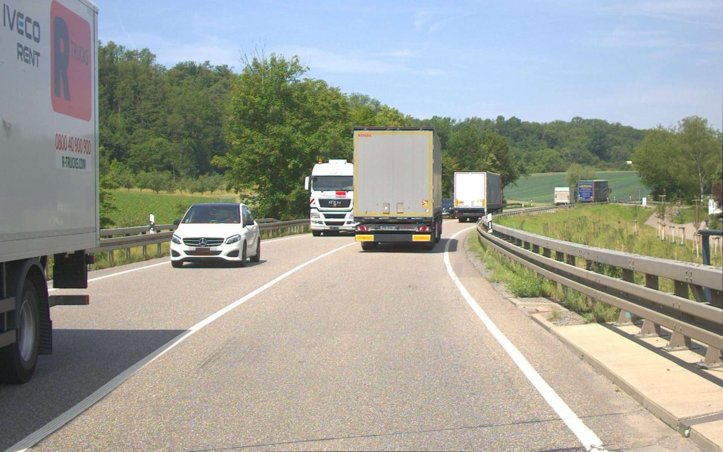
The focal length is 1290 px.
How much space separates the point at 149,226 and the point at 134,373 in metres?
25.2

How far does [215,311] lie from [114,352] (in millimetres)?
5104

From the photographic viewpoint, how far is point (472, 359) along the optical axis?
42.3ft

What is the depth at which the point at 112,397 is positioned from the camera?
411 inches

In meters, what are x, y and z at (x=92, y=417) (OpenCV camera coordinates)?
(-1.96, 1.43, 9.45)

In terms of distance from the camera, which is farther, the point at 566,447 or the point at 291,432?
the point at 291,432

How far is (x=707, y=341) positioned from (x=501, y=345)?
13.9 ft

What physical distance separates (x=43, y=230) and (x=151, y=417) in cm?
224

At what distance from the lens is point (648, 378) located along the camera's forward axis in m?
10.8

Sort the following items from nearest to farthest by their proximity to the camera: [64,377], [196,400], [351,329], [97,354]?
1. [196,400]
2. [64,377]
3. [97,354]
4. [351,329]

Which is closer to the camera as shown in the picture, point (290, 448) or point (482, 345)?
point (290, 448)

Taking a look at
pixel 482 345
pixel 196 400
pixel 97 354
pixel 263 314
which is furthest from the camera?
pixel 263 314

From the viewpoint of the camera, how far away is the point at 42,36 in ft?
35.6

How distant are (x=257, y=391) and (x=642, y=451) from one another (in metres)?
3.63

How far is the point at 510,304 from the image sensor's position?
66.7ft

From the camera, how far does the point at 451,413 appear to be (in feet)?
32.1

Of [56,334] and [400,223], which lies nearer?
[56,334]

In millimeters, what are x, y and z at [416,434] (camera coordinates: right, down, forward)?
(389, 1441, 8783)

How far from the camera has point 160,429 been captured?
8.91 meters

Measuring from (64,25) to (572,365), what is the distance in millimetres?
5758

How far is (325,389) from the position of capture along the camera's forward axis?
35.7 ft

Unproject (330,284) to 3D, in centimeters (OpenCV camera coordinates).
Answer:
(-57, 121, 2506)

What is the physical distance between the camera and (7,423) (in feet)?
30.1
